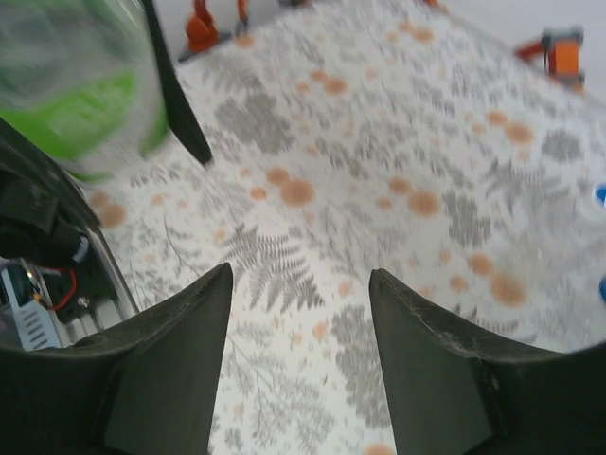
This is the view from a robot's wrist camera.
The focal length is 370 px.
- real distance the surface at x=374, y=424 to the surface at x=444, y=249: 22.0cm
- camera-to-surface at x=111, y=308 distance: 45.8cm
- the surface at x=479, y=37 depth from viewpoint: 66.2cm
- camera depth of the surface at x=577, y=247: 45.5cm
